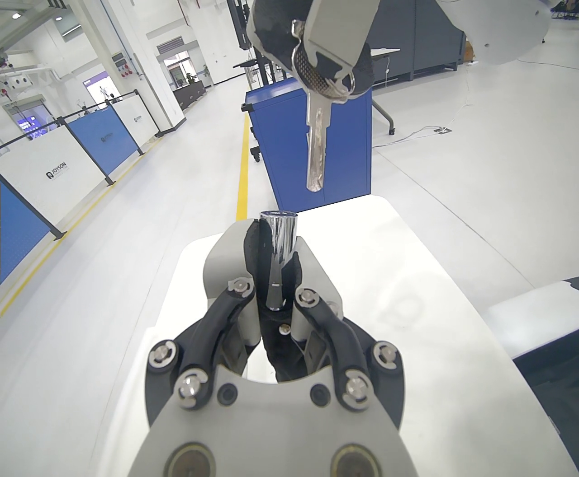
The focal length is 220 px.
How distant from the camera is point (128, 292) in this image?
1.476 meters

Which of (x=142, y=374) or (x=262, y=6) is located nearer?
(x=262, y=6)

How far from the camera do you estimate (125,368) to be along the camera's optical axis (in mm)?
1056

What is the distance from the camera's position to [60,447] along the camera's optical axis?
0.831 metres

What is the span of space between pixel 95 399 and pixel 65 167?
331.6 centimetres

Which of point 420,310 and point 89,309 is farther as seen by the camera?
point 89,309

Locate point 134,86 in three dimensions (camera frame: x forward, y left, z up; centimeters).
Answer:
(454.3, 317.7, 346.5)

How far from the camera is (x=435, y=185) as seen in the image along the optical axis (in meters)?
1.447

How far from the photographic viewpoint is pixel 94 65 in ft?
13.625

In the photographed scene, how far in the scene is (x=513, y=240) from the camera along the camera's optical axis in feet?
3.295

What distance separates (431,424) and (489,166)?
1.932m

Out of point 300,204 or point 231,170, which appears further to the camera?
point 231,170

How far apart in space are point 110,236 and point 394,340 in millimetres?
2704

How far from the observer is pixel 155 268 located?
1.597 metres

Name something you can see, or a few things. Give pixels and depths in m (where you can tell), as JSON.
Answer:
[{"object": "lock", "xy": [277, 253], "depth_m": 0.099}, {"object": "key", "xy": [317, 150]}]

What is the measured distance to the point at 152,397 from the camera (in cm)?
6.3

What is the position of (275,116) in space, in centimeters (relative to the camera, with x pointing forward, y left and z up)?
(108.3, 0.8, 64.1)

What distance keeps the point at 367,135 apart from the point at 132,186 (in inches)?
132.72
